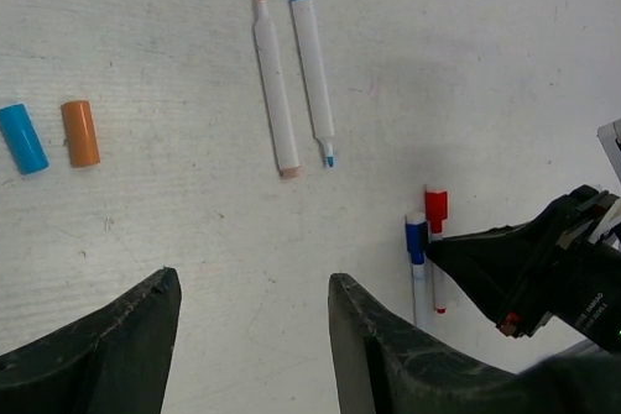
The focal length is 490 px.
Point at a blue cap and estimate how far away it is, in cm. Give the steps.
Pixel: (12, 119)
Opposite edges: (7, 108), (37, 170)
Apparent size = √((37 − 7)² + (170 − 108)²) = 69 px
Physical size ≈ 2.9 cm
Depth = focal length × physical size ÷ apparent size = 490 × 2.9 ÷ 69 = 20.6 cm
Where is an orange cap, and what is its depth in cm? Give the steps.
Pixel: (78, 124)
Opposite edges: (74, 102), (86, 166)
Apparent size = √((86 − 74)² + (166 − 102)²) = 65 px
Physical size ≈ 3.1 cm
Depth = focal length × physical size ÷ apparent size = 490 × 3.1 ÷ 65 = 23.4 cm
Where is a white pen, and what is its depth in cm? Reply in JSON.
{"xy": [266, 37], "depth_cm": 28.4}
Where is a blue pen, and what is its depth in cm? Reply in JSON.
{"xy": [415, 220], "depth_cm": 37.9}
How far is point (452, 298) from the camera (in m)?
0.427
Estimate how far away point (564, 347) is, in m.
0.571
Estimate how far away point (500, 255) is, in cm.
33.7
